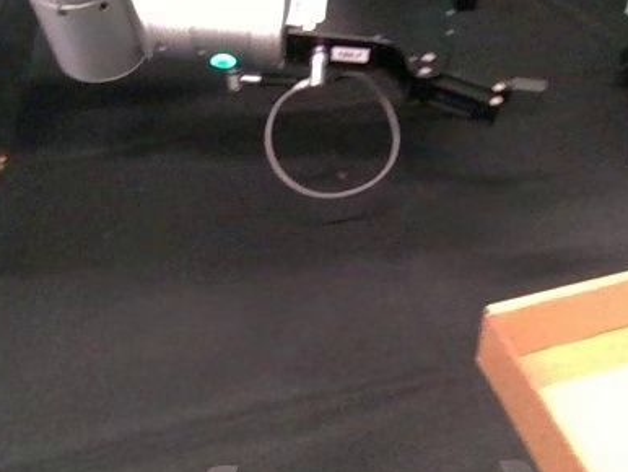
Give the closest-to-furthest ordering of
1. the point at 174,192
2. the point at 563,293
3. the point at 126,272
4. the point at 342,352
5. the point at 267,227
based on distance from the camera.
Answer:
1. the point at 563,293
2. the point at 342,352
3. the point at 126,272
4. the point at 267,227
5. the point at 174,192

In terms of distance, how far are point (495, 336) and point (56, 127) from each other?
0.380 meters

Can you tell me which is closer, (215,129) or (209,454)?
(209,454)

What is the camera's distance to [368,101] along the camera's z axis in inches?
20.71

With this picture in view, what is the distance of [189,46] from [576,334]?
0.866 feet

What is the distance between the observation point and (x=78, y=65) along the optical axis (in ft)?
1.242

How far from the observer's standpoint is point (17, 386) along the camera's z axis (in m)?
0.324

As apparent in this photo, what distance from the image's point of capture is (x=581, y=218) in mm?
416

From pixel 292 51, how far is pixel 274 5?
2.9cm

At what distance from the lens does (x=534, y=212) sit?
1.385 feet

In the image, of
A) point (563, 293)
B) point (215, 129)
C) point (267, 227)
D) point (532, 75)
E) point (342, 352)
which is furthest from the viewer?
point (532, 75)

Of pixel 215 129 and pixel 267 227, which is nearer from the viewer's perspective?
pixel 267 227

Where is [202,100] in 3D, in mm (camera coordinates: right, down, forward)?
(-92, -112, 536)

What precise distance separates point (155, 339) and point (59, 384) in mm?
53

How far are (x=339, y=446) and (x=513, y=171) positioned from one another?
252mm

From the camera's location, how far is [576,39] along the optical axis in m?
0.614

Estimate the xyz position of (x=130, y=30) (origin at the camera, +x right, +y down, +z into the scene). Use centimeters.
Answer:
(-10.4, -11.7, 36.8)

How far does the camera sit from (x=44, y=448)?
0.974ft

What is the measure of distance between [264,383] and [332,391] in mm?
35

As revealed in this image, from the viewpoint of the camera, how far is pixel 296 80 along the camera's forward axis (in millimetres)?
402

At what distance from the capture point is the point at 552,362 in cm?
32.7

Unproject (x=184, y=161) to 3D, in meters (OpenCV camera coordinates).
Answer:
(-0.094, -0.054, 0.470)

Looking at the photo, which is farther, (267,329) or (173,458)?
(267,329)
